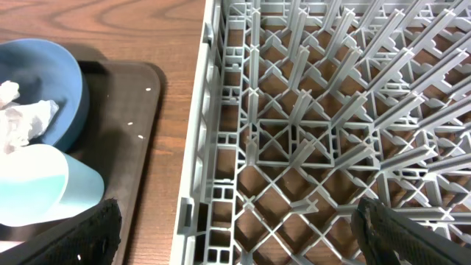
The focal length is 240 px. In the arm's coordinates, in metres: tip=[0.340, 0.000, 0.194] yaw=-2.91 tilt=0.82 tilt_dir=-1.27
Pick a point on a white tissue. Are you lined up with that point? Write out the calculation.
White tissue: at (25, 120)
Going straight down, the gripper lands at: (244, 225)
Gap right in the picture ≈ -0.271 m
Gap up in the picture ≈ 0.117 m
Picture right, in the arm's axes = (cos(yaw), sin(yaw)) = (cos(-2.91), sin(-2.91)) = (-0.973, -0.230)
Picture up, in the arm's axes = (-sin(yaw), cos(yaw)) = (0.230, -0.973)
Move = gap right × picture right + gap up × picture up = -0.271 × (-0.973, -0.230) + 0.117 × (0.230, -0.973) = (0.291, -0.052) m
New position = tip + move = (0.340, 0.000) + (0.291, -0.052) = (0.631, -0.052) m
Distance to move = √(0.291² + (-0.052)²) = 0.296 m
Lined up (within 0.02 m)? 0.296 ≥ 0.02, so no
